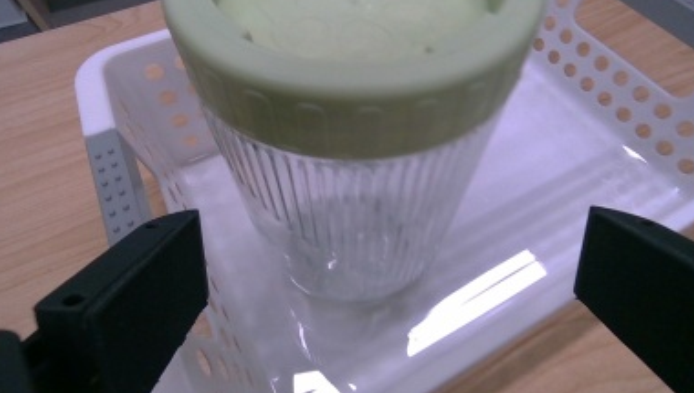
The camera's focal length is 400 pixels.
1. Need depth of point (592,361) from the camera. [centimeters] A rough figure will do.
Its depth is about 17 centimeters.
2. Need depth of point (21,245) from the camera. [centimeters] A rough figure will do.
Its depth is about 20 centimeters.
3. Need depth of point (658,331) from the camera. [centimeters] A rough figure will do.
Its depth is about 7 centimeters.
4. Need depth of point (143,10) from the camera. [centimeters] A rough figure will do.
Its depth is about 30 centimeters.
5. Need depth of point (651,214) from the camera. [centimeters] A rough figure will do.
Its depth is about 21 centimeters.
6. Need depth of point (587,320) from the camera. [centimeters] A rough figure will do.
Its depth is about 18 centimeters.
